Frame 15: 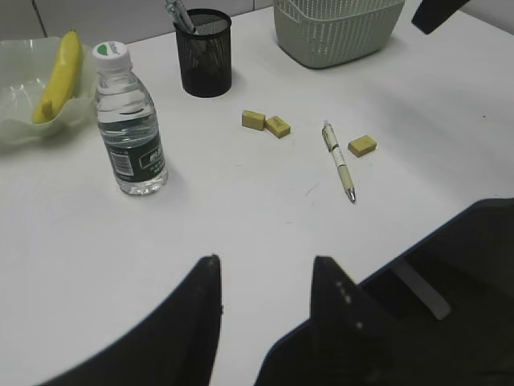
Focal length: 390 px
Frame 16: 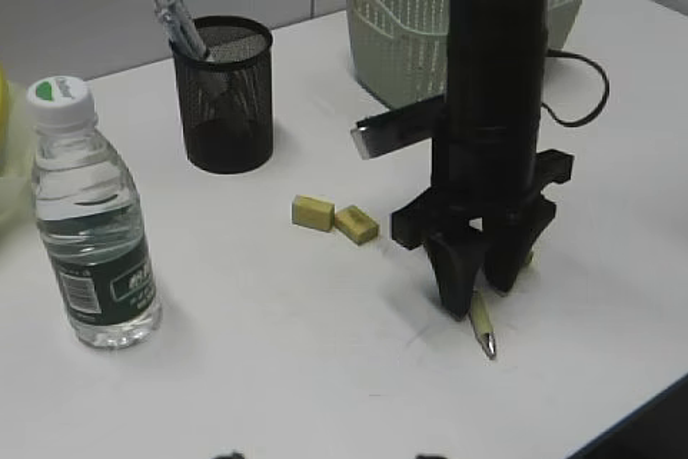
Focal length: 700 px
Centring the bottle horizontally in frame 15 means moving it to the right.
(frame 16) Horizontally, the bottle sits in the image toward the left.
